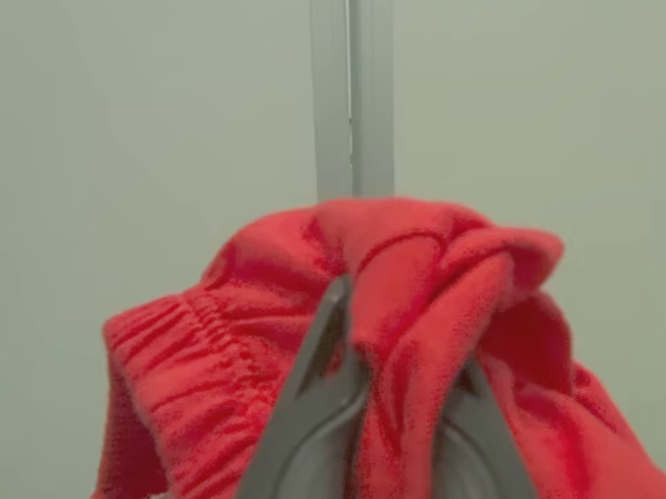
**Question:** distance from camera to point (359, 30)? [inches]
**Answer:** Roughly 23 in.

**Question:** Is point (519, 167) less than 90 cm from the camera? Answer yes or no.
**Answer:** yes

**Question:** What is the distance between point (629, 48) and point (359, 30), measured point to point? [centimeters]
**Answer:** Around 28 cm, point to point.

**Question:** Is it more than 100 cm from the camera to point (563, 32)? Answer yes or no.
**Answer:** no

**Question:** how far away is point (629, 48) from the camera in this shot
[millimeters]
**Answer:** It's 651 mm away.

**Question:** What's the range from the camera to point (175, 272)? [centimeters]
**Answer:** 56 cm, roughly.

